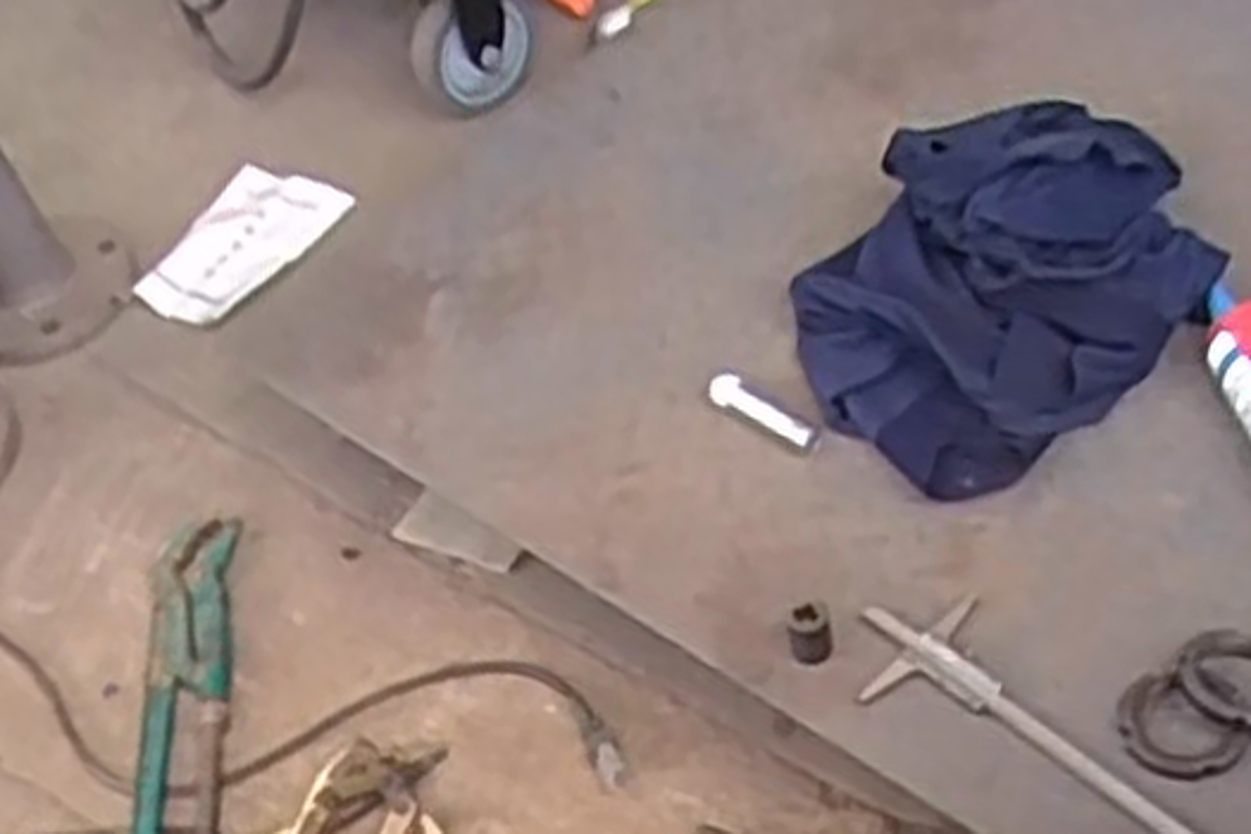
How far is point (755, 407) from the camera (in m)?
1.10
